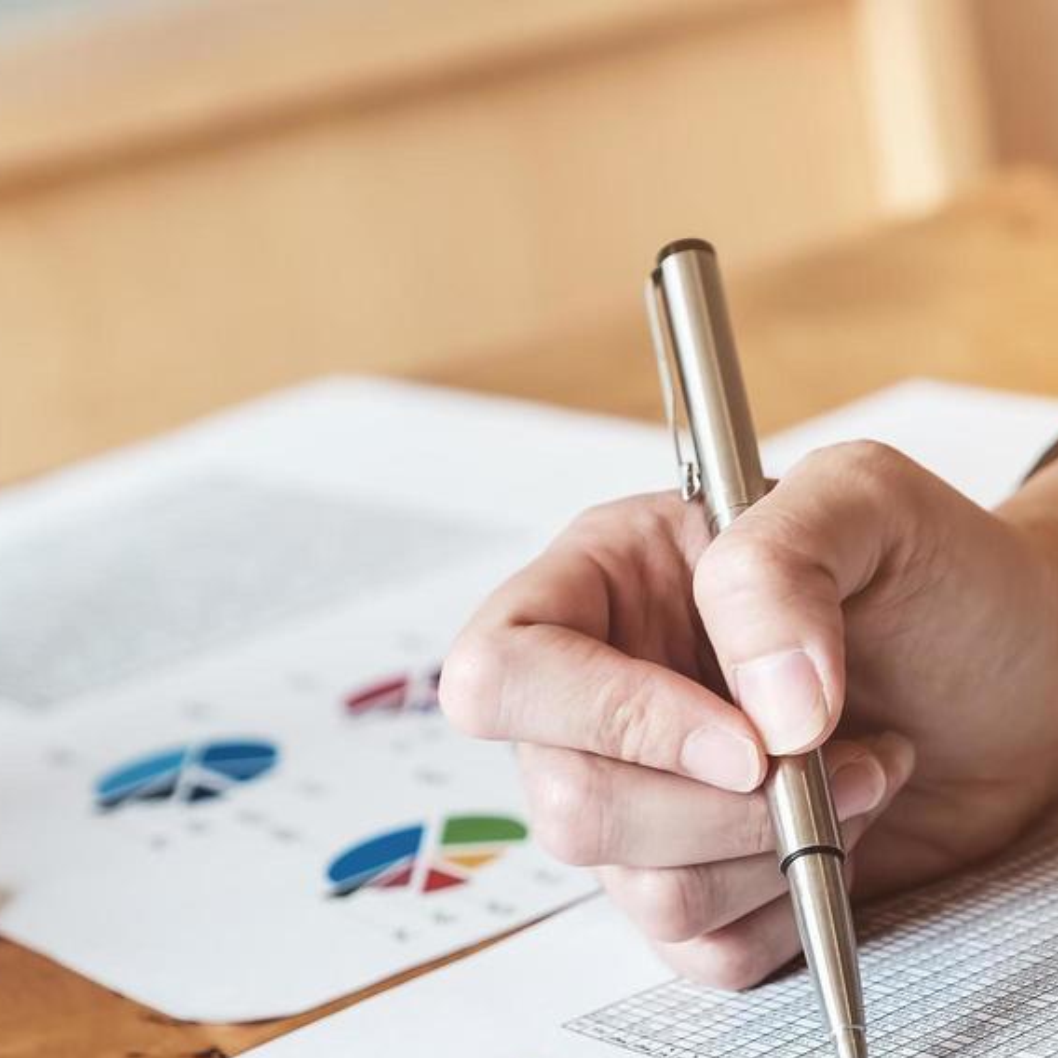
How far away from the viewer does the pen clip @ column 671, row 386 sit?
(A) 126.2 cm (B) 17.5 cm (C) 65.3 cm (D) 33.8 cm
(C)
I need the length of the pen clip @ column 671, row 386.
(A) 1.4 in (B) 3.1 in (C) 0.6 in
(A)
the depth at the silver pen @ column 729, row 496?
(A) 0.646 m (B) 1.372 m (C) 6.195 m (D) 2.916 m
(A)
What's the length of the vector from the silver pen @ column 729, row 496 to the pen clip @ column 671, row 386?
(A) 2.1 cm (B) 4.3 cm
(A)
